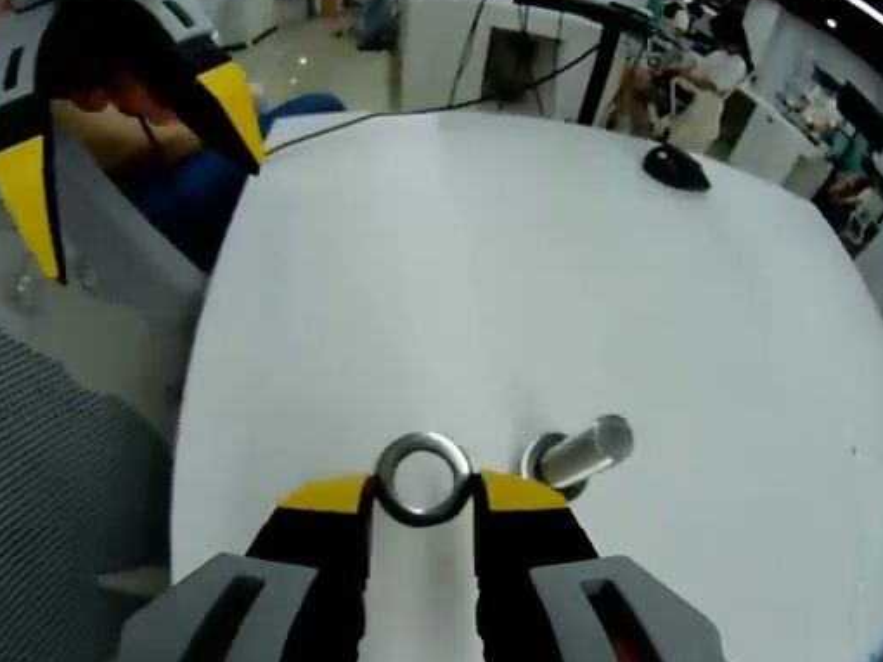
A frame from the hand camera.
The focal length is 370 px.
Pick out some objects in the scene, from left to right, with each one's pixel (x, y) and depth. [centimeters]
1. metal cylinder peg: [565, 463]; 12.8 cm
2. black computer mouse: [669, 165]; 32.3 cm

